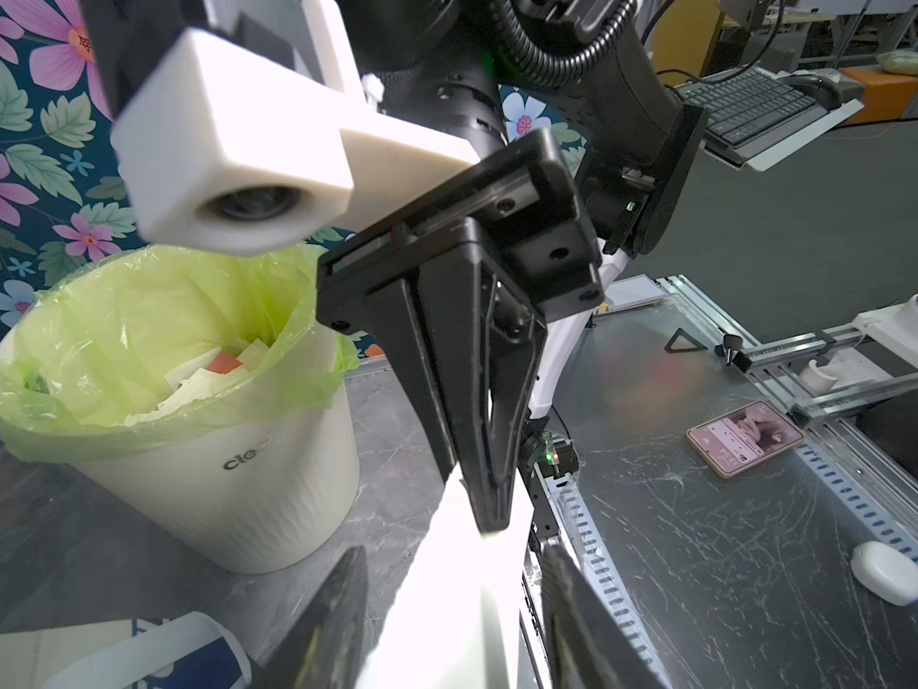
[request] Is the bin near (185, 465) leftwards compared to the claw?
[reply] yes
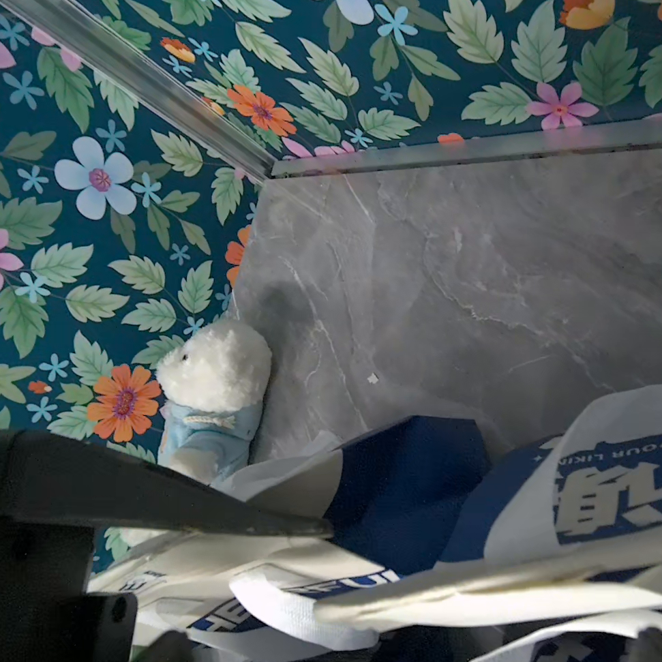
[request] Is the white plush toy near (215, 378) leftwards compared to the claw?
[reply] yes
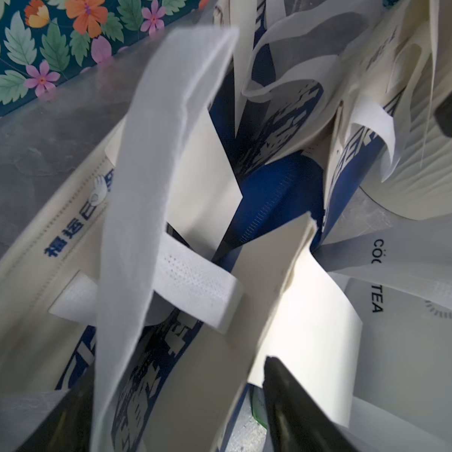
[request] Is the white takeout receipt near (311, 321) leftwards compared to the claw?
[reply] no
